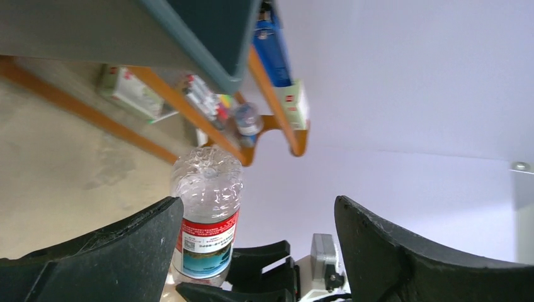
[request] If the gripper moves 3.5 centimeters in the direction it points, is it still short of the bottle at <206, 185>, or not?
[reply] Yes
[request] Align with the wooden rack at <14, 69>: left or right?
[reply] Left
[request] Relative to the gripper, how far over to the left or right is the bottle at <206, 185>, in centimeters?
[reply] Left: 4.5 centimeters
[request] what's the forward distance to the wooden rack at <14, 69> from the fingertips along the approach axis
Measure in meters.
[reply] 0.218 meters
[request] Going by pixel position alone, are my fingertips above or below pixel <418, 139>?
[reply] Below
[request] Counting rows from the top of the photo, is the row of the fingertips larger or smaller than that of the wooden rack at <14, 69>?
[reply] Larger
